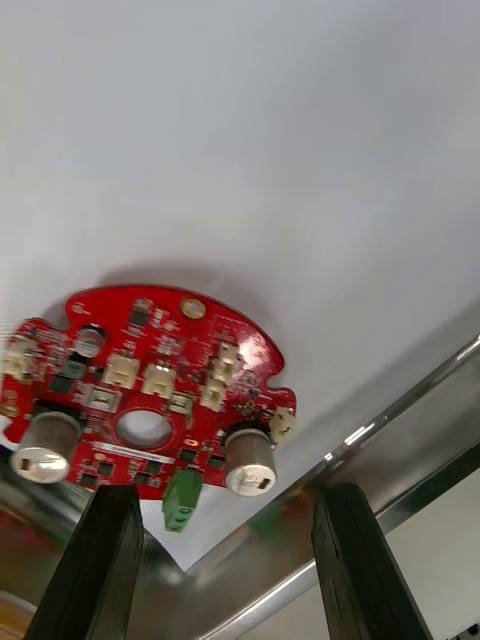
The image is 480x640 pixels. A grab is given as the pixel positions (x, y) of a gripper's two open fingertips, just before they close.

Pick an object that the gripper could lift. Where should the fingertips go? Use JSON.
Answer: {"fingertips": [[213, 418], [292, 464]]}

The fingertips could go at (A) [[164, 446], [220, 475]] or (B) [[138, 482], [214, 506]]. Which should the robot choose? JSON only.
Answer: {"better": "B", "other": "slips"}

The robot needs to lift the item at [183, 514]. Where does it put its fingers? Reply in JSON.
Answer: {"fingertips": [[143, 477], [217, 502]]}

